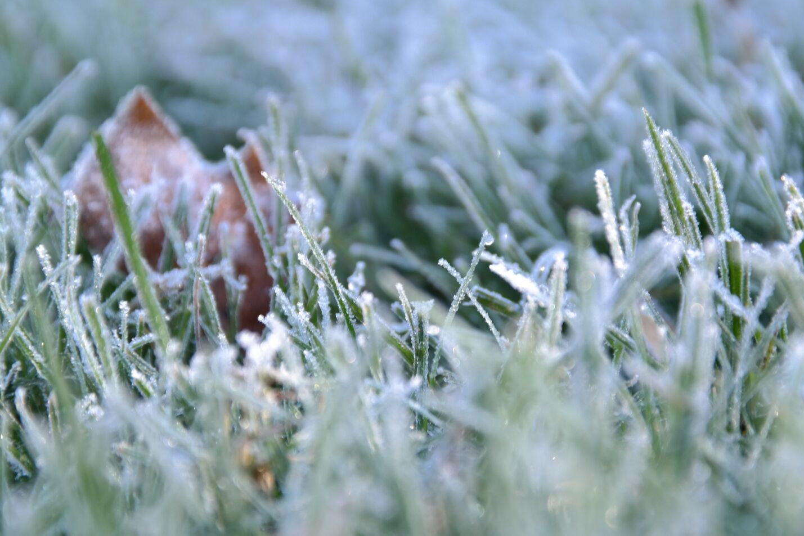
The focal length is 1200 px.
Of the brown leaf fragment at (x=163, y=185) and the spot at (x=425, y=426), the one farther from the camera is the brown leaf fragment at (x=163, y=185).
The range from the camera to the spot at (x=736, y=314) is 8.1 inches.
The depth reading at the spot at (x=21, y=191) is 9.2 inches.
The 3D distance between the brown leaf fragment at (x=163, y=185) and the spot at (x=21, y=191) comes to 1.1 inches.
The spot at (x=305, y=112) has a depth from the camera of 13.3 inches.
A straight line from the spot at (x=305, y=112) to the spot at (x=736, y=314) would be 6.5 inches long.
